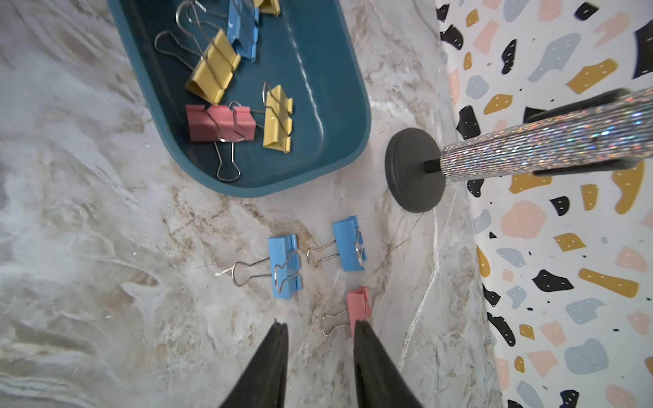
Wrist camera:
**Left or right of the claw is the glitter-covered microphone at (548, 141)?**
right

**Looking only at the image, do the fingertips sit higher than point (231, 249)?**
no

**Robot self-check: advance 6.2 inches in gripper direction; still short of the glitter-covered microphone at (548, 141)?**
no

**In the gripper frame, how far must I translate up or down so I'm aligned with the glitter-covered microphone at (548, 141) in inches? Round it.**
up 2

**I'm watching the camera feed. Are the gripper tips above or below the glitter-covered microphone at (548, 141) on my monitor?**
below

